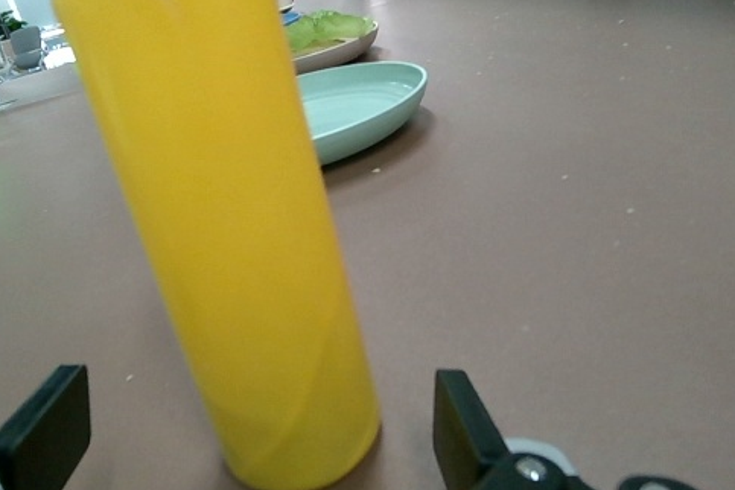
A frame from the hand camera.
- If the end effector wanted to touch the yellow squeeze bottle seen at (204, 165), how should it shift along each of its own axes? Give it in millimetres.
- 10 millimeters left; 65 millimeters up; 38 millimeters back
